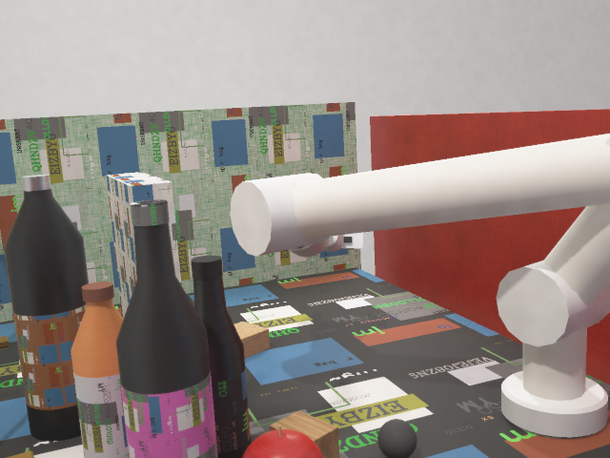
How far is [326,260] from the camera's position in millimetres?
1459

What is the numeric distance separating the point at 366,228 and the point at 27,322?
403 mm

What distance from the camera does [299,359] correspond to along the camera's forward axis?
95.5 centimetres

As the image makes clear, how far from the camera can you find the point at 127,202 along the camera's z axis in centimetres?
81.0

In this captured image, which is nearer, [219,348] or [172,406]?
[172,406]

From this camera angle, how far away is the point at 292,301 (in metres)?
1.246

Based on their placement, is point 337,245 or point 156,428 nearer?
point 156,428

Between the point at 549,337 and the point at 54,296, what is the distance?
55.2cm

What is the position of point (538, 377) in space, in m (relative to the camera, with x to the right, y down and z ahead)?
(0.265, 0.168, 0.712)

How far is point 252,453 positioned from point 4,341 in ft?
2.243

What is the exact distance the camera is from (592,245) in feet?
2.093

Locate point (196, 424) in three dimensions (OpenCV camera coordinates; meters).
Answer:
(-0.090, 0.163, 0.526)

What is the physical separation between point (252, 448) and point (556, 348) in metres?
0.353

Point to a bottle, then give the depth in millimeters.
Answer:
[99, 375], 612 millimeters

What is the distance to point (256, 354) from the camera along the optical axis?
983mm

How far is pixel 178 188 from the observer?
130.7cm

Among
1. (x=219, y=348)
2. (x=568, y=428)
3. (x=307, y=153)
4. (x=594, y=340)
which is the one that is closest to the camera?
(x=219, y=348)

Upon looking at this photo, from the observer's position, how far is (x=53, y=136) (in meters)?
1.205
